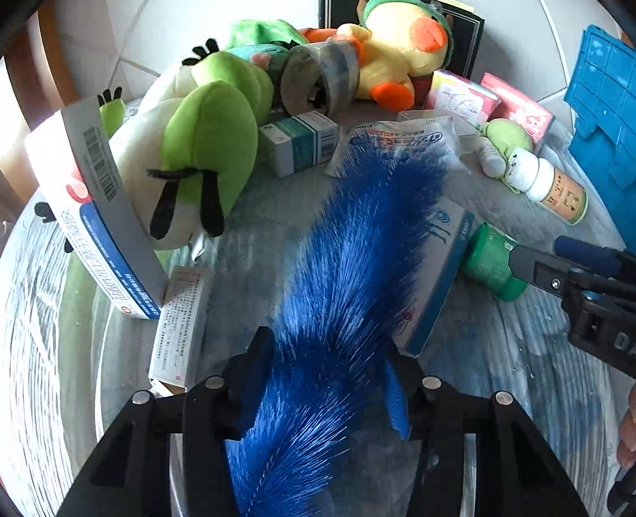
(1) Is distance camera to the spot at (200,153) smaller than 4.5 cm?
Solution: No.
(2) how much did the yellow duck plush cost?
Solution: can't tell from the photo
(3) From where the camera sits, does the spot at pixel (421,75) lie nearer than the spot at pixel (255,224)?
Solution: No.
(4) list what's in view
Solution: fluffy blue duster, plush toys, small boxes, bottles, blue crate, black grippers, table
(5) Of the spot at pixel (118,288) and the spot at pixel (313,431), which lies nearer to the camera?
Solution: spot at pixel (313,431)
(6) camera to the spot at (487,261) distance pls
Answer in cm. Round it. Digits only.
Solution: 12
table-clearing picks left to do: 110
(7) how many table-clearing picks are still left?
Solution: There are 110 picks left.
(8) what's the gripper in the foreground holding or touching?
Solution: a fluffy blue duster-like thing
